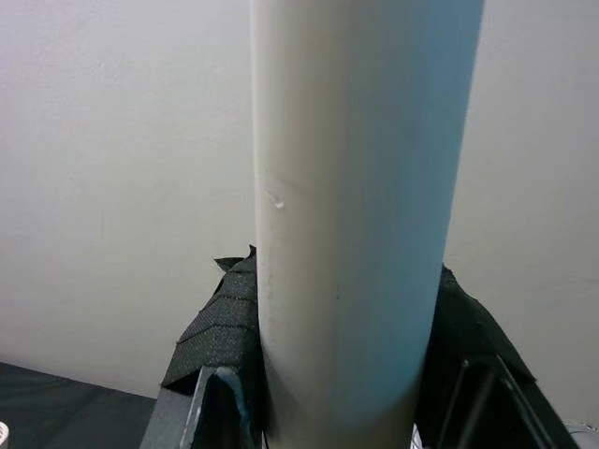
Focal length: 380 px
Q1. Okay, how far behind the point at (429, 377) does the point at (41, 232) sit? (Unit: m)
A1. Approx. 0.449 meters

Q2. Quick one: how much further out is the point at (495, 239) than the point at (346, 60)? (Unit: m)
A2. Approx. 0.393 meters

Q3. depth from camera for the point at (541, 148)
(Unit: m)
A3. Approx. 0.413 meters

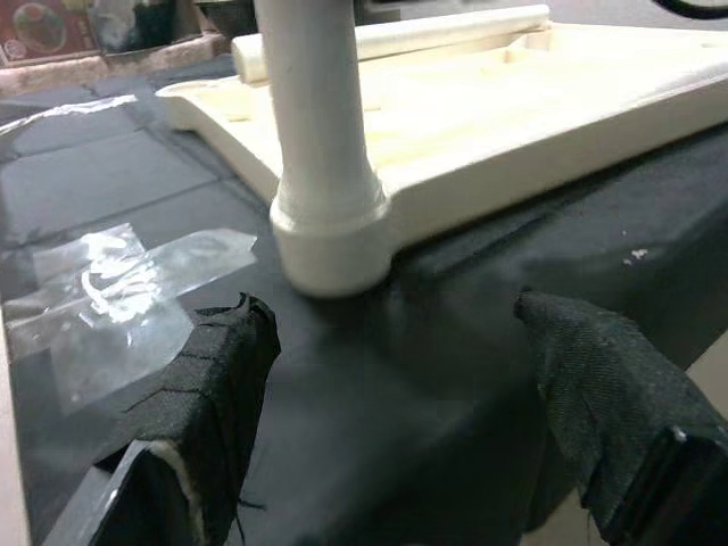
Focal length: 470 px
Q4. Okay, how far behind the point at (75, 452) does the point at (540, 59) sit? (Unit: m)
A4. Approx. 0.313 meters

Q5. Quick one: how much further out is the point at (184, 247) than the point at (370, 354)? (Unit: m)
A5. Approx. 0.071 meters

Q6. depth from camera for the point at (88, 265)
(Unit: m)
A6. Approx. 0.222 meters

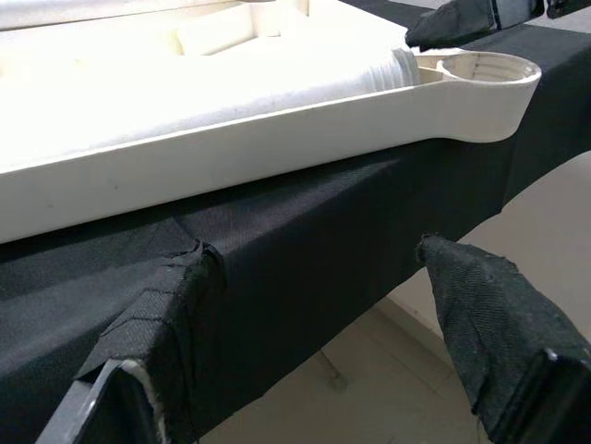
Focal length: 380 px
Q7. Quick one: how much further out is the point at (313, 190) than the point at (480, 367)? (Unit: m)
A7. Approx. 0.116 meters

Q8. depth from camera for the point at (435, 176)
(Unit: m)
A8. Approx. 0.225 meters

